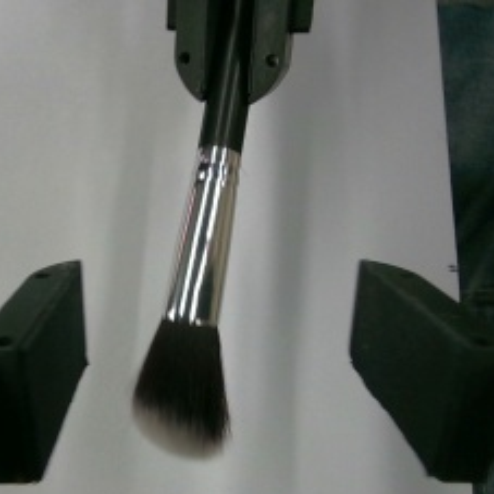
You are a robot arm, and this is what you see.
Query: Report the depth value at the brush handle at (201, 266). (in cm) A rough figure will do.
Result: 13 centimeters.
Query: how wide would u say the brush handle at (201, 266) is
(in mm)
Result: 14 millimeters.
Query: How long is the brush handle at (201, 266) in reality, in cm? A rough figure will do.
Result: 5 centimeters.
